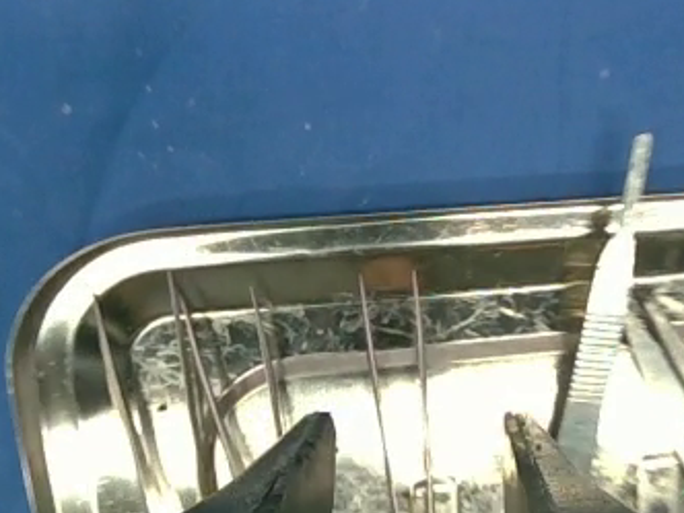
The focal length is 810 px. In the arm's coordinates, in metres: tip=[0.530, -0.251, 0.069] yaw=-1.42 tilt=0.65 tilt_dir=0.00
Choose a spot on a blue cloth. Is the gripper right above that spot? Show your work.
Blue cloth: pixel (91, 17)
Going straight down, the gripper lands at: (406, 354)
Gap right in the image ≈ -0.066 m
Gap up in the image ≈ 0.076 m
Image right, in the arm's axes = (cos(yaw), sin(yaw)) = (cos(-1.42), sin(-1.42)) = (0.150, -0.989)
Image up, in the arm's axes = (-sin(yaw), cos(yaw)) = (0.989, 0.150)
Move = gap right × image right + gap up × image up = -0.066 × (0.150, -0.989) + 0.076 × (0.989, 0.150) = (0.065, 0.077) m
Goal = tip + move = (0.530, -0.251) + (0.065, 0.077) = (0.595, -0.174) m
Length of the move = √(0.065² + 0.077²) = 0.101 m
Lined up (within 0.02 m)? 0.101 ≥ 0.02, so no
